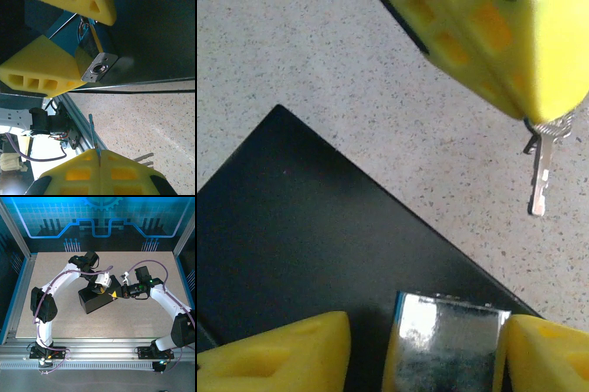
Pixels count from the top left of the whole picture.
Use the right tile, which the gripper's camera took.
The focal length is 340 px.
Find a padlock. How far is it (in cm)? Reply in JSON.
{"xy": [444, 357], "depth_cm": 8.3}
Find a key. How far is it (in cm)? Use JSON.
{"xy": [540, 179], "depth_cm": 8.7}
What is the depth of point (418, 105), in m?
0.303
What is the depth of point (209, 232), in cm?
11.5
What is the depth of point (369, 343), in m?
0.100
